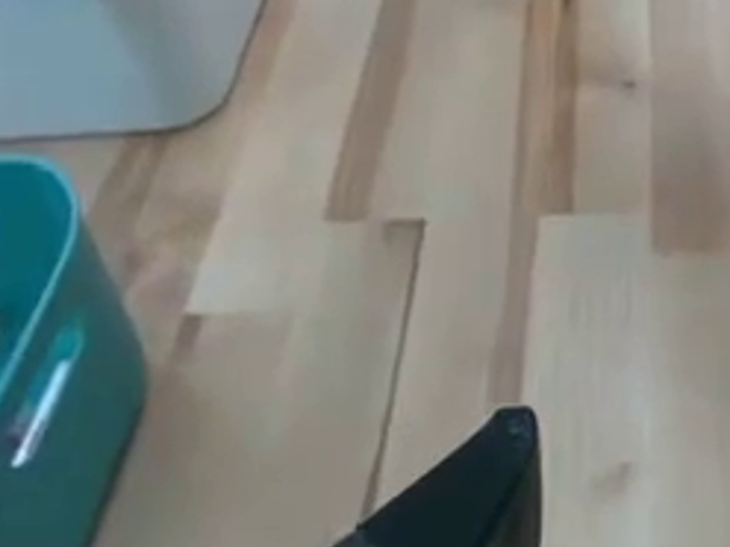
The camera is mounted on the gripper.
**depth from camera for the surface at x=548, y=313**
333 mm

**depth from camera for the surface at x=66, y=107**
444 mm

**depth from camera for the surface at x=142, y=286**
393 mm

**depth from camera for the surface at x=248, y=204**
407 mm

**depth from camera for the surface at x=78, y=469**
310 mm

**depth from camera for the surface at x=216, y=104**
447 mm

